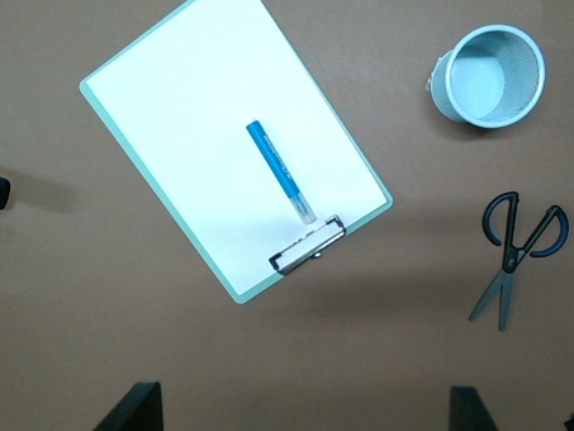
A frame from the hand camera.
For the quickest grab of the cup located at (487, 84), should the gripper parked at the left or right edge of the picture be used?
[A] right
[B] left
[A]
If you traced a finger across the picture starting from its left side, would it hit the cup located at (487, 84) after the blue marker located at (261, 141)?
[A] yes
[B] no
[A]
